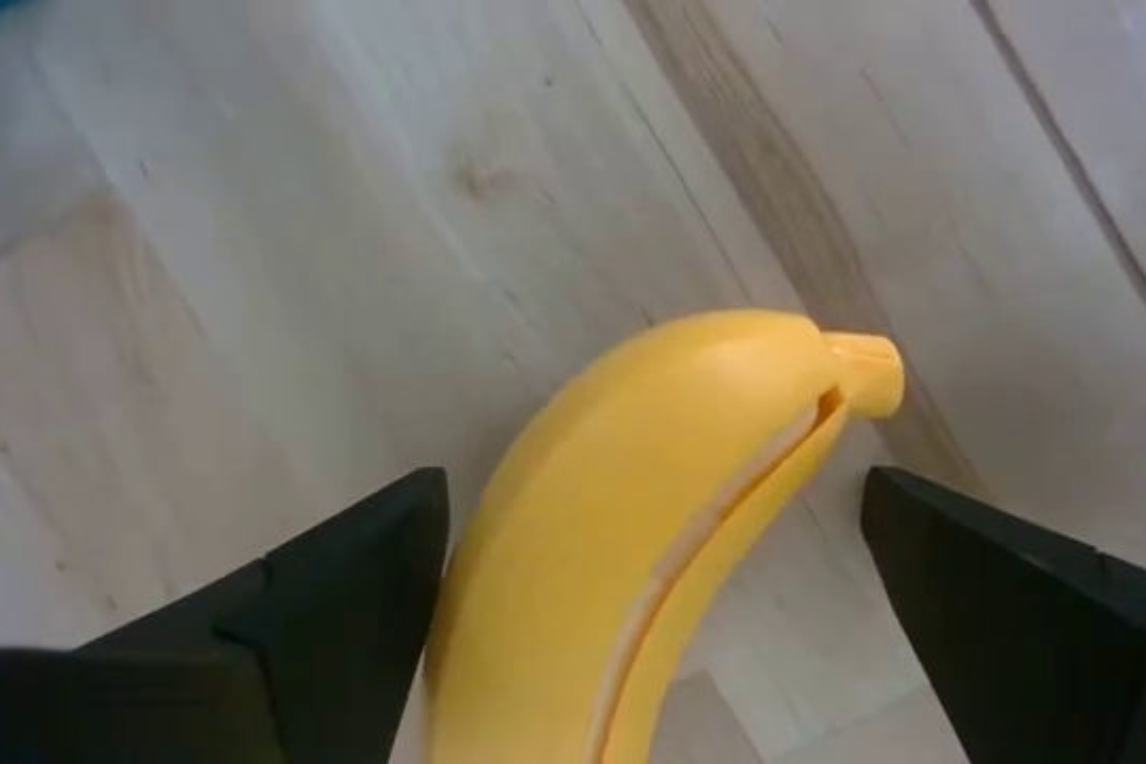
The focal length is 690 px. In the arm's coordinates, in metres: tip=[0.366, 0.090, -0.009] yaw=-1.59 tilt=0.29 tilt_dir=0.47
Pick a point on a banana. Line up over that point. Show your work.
Banana: pixel (650, 474)
Spot straight below the gripper: (679, 497)
Gap right in the picture: about -0.002 m
Gap up in the picture: about 0.010 m
Picture right, in the arm's axes = (cos(yaw), sin(yaw)) = (cos(-1.59), sin(-1.59)) = (-0.019, -1.000)
Picture up, in the arm's axes = (-sin(yaw), cos(yaw)) = (1.000, -0.019)
Move = gap right * picture right + gap up * picture up = -0.002 * (-0.019, -1.000) + 0.010 * (1.000, -0.019) = (0.010, 0.002) m
Target = tip + move = (0.366, 0.090) + (0.010, 0.002) = (0.376, 0.092) m
Length of the move = sqrt(0.010^2 + 0.002^2) = 0.010 m
Lined up before moving (within 0.02 m)? 0.010 < 0.02, so yes
